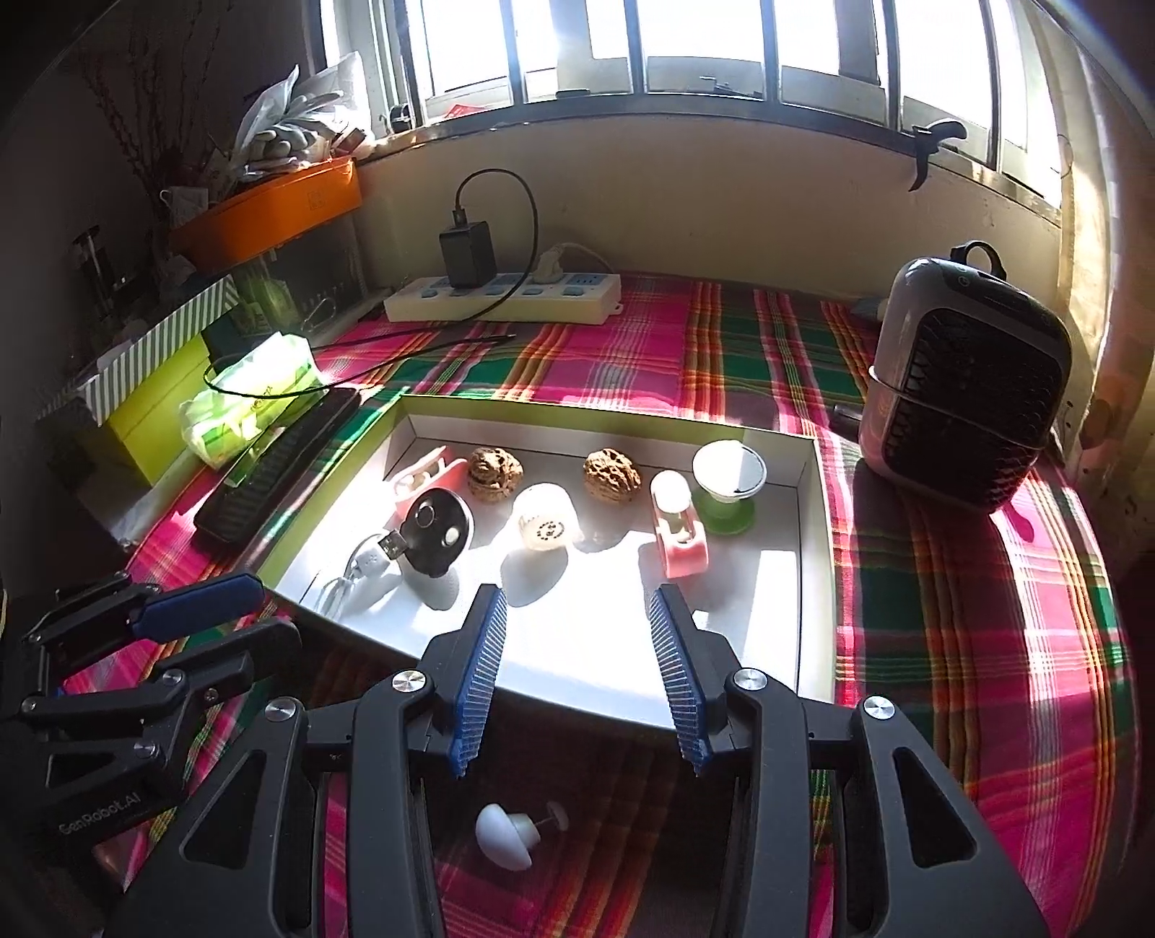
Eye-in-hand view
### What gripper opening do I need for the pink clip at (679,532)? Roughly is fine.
20 mm

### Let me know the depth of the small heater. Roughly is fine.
161 mm

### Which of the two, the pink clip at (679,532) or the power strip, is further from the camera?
the power strip

